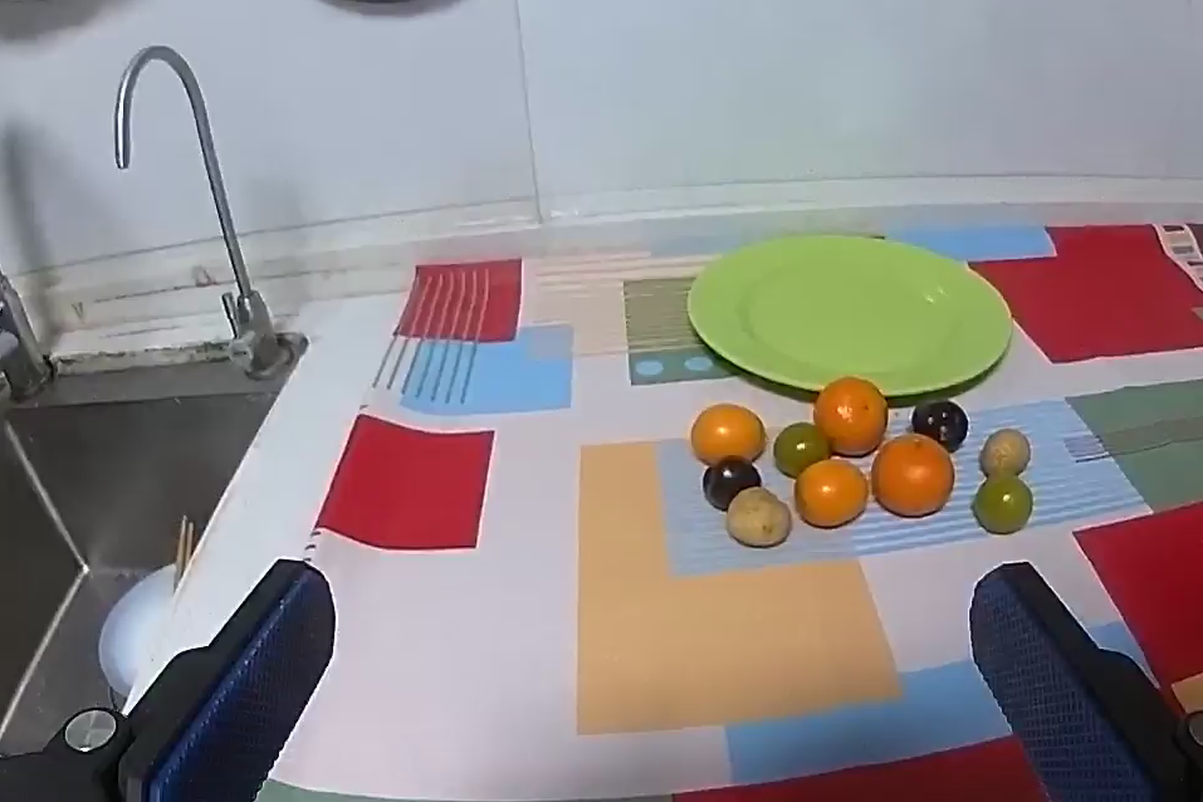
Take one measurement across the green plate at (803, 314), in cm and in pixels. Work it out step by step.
Actual size ~ 22.0 cm
Edges: (687, 303), (1011, 326)
Size in pixels = sqrt((1011 - 687)**2 + (326 - 303)**2) = 325 px
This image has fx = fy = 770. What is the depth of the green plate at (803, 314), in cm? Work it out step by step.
Distance = focal length * actual size / size in pixels = 770 * 22.0 / 325 = 52.1 cm
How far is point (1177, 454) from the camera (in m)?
0.377
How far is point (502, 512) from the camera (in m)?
0.379
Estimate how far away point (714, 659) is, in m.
0.296
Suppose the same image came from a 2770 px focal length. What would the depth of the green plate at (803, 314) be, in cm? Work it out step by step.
Distance = focal length * actual size / size in pixels = 2770 * 22.0 / 325 = 187.5 cm
